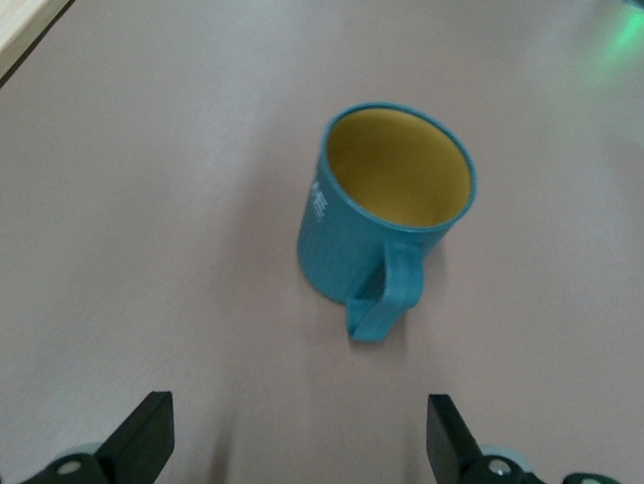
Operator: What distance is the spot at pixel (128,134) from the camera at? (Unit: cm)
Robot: 30.5 centimetres.
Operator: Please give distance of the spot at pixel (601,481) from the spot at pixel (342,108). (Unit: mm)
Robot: 322 millimetres.
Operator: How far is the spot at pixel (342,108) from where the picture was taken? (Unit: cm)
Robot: 36.6 centimetres.
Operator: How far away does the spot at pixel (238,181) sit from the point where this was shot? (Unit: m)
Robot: 0.301 metres.
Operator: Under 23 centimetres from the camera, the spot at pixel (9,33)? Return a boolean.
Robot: False
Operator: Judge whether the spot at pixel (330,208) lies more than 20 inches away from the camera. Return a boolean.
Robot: False
